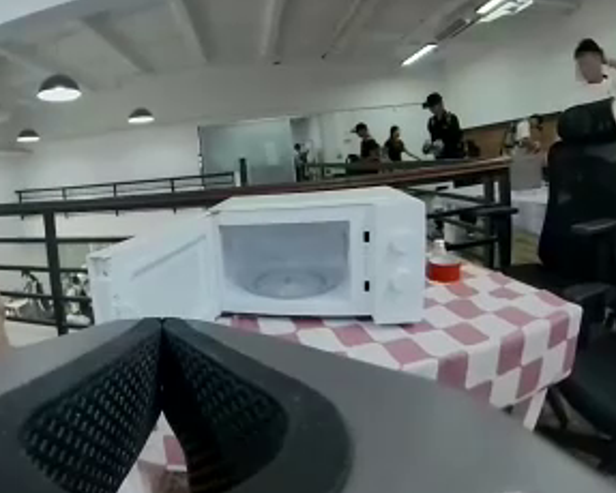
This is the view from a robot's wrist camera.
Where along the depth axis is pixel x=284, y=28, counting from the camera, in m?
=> 4.704 m, roughly.
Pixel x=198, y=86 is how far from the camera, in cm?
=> Approximately 543.2 cm.
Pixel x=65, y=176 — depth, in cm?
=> Roughly 468.6 cm from the viewpoint.
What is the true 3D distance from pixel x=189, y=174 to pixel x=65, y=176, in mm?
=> It's about 2407 mm.
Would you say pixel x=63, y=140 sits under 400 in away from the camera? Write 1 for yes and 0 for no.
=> 1
